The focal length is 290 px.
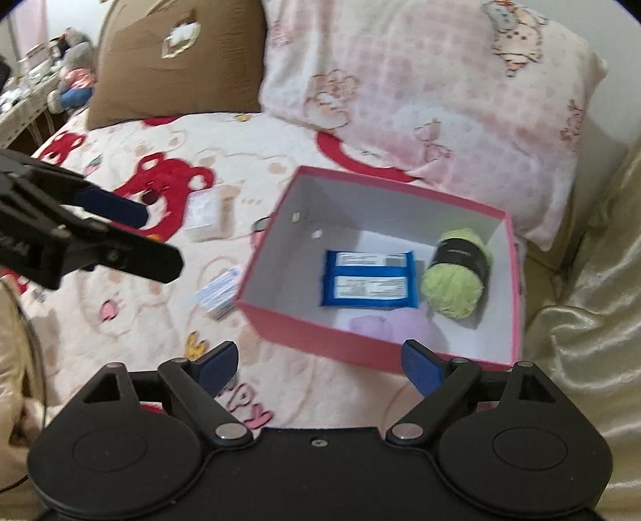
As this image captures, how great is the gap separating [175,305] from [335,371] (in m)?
0.239

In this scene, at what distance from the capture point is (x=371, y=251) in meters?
0.422

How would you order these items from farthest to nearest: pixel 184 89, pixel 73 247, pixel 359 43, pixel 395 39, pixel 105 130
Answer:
pixel 105 130 > pixel 184 89 > pixel 359 43 > pixel 395 39 > pixel 73 247

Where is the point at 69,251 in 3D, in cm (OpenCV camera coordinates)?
(-9.3, -1.0, 8.2)

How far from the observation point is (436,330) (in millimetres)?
347

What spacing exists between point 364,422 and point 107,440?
0.312 m

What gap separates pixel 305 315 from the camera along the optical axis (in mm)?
375

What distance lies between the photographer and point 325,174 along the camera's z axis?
36.3cm

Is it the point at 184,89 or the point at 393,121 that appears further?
the point at 184,89

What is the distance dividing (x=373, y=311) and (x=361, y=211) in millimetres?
140

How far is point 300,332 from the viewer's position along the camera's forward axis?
29.2 cm

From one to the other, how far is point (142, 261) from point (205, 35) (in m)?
0.647

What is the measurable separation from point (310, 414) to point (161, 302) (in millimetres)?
259

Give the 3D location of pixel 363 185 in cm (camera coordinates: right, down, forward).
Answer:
(5.7, -11.7, 36.3)

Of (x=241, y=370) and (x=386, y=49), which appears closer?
(x=241, y=370)

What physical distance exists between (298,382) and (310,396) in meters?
0.022

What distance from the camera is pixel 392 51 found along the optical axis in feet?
1.217

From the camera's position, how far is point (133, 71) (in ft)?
1.798

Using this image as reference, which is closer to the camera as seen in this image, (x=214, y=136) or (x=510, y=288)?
(x=510, y=288)

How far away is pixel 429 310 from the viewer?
1.180 feet

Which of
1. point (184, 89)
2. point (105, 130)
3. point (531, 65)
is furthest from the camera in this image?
point (105, 130)

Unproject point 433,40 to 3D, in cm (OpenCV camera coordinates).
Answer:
(17.7, -36.6, 32.5)

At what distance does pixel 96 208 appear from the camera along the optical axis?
0.514 ft
